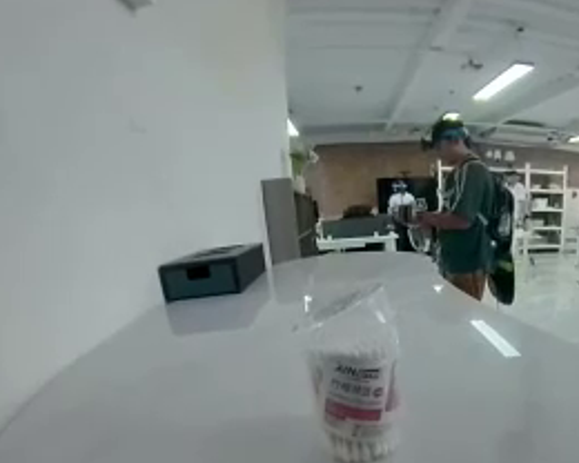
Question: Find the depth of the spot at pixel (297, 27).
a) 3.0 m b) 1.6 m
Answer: a) 3.0 m

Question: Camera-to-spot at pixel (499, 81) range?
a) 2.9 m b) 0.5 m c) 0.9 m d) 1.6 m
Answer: a) 2.9 m

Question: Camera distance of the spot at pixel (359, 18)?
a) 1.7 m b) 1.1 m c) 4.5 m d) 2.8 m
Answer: d) 2.8 m

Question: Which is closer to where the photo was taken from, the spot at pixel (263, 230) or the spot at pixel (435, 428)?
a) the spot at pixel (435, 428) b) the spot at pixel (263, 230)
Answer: a) the spot at pixel (435, 428)

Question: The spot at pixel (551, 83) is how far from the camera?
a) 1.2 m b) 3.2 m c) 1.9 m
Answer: b) 3.2 m

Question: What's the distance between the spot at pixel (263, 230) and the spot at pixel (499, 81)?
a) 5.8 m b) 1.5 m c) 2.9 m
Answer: c) 2.9 m

